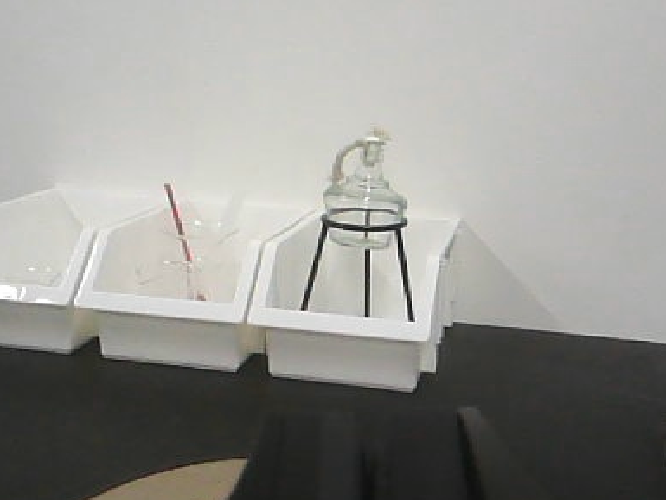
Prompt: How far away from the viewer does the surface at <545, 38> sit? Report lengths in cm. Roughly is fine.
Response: 84 centimeters

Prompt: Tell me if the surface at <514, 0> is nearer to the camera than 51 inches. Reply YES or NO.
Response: YES

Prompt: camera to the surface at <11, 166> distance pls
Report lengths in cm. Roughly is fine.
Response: 102 centimeters

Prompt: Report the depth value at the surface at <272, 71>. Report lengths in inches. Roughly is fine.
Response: 36 inches

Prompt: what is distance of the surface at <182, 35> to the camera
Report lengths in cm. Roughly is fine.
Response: 93 centimeters

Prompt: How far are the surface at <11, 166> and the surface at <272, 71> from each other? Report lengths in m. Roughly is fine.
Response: 0.34 meters

